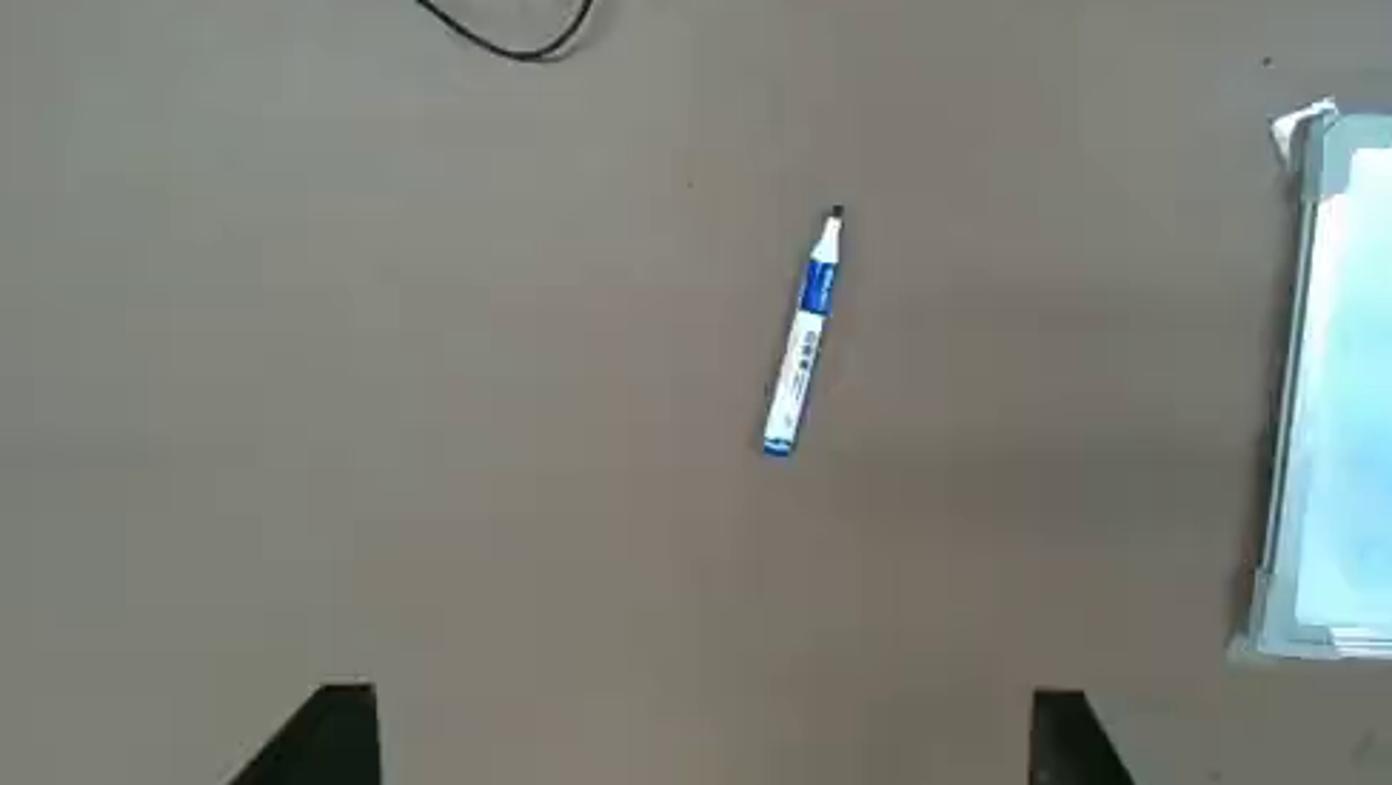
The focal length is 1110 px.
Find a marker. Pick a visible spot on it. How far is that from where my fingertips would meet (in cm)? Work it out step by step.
Where the fingertips would meet: pixel (710, 706), depth ≈ 15.6 cm
Marker: pixel (825, 261), depth ≈ 58.3 cm
Ahead = object depth - fingertip depth = 58.3 - 15.6 = 42.7 cm
Right of the fingertips ≈ 3.8 cm
Down from the fingertips ≈ -9.6 cm
Straight-line distance = sqrt(ahead^2 + right^2 + down^2) = sqrt(42.7^2 + 3.8^2 + (-9.6)^2) = 43.9 cm
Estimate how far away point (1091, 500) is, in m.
0.611
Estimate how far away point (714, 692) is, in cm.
62.5
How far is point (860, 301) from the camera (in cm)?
59.5
